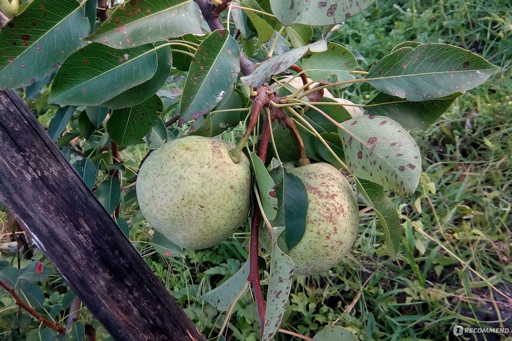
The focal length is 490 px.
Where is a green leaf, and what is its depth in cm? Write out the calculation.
Pixel: (429, 71)
Opposite edges: (365, 76), (496, 68)
Apparent size = sqrt((496 - 365)**2 + (76 - 68)**2) = 131 px
Actual size ~ 7.7 cm
Depth = focal length * actual size / apparent size = 490 * 7.7 / 131 = 28.8 cm
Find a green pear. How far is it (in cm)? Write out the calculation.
Pixel: (195, 191)
Opposite edges: (139, 175), (249, 206)
Apparent size = sqrt((249 - 139)**2 + (206 - 175)**2) = 114 px
Actual size ~ 6.6 cm
Depth = focal length * actual size / apparent size = 490 * 6.6 / 114 = 28.4 cm
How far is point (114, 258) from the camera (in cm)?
31.6
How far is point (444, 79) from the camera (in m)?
0.284
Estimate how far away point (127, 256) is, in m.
0.322
